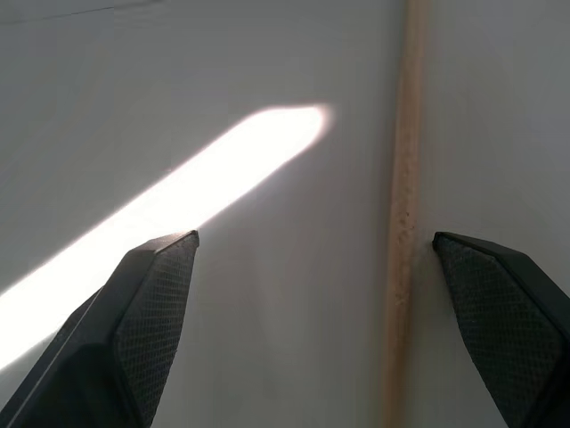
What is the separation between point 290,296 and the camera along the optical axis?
0.107 m

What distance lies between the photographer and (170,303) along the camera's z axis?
0.078 m

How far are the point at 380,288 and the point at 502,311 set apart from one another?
35 millimetres

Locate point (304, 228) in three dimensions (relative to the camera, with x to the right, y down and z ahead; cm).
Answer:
(0.6, 0.4, 11.4)

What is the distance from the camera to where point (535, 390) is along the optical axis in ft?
0.198

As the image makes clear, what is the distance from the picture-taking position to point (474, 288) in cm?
8.0

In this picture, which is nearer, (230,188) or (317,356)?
(317,356)

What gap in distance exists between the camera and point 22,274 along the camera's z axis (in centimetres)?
13.4

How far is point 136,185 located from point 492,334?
124 millimetres

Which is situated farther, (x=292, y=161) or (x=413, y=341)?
(x=292, y=161)

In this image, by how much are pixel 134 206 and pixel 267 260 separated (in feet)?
0.192

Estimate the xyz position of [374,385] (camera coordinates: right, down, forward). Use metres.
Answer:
(0.024, 0.045, 0.093)

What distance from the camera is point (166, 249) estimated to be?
0.255 feet

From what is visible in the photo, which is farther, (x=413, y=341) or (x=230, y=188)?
(x=230, y=188)

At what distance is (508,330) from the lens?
68mm

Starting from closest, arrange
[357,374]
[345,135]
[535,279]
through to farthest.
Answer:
[535,279], [357,374], [345,135]

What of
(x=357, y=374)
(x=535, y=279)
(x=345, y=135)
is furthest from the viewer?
(x=345, y=135)

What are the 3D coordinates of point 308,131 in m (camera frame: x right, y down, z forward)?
(0.009, -0.030, 0.126)

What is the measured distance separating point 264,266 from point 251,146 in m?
0.046

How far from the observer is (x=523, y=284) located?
0.213 ft

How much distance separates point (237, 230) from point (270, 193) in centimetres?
1.7

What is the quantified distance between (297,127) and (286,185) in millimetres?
23

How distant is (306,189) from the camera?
119mm
